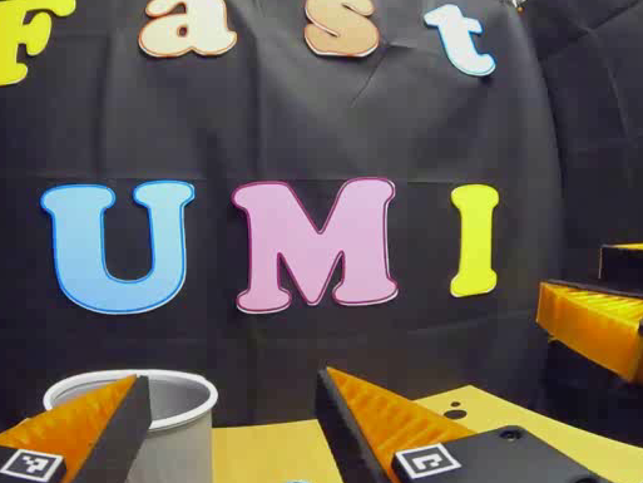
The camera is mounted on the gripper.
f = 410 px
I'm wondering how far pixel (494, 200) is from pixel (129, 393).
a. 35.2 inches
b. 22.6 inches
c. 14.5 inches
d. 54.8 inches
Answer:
a
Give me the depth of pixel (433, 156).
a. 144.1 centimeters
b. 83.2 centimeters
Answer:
b
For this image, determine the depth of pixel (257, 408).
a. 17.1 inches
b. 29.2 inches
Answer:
b
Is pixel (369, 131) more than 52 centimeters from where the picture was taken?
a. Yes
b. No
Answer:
a
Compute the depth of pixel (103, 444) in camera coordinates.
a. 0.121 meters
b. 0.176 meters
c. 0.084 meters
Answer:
c
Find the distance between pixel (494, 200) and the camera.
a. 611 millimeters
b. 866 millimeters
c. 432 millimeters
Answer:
b
